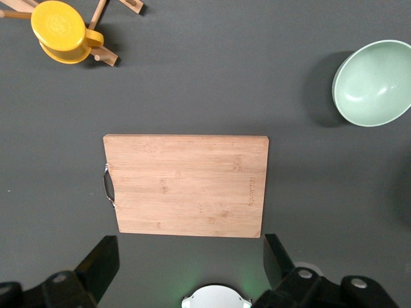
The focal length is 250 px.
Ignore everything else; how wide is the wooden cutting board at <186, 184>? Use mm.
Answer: 325 millimeters.
